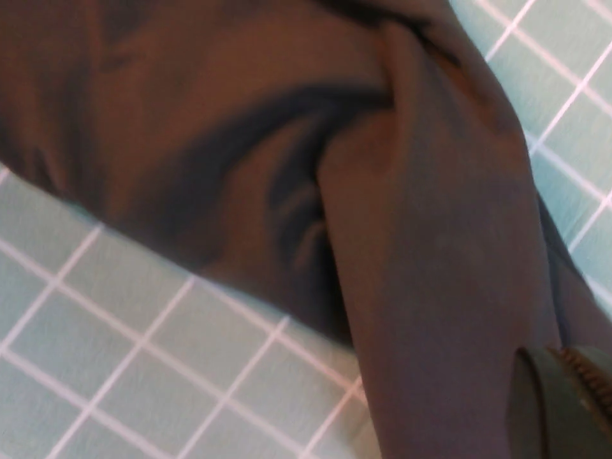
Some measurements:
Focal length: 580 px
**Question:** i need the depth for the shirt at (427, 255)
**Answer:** 264 mm

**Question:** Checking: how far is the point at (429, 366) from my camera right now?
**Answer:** 261 mm

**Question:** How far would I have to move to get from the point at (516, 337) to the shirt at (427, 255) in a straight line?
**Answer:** 57 mm

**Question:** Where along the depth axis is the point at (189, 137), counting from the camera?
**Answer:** 260 mm

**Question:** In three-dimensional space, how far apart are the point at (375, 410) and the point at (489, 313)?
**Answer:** 70 mm

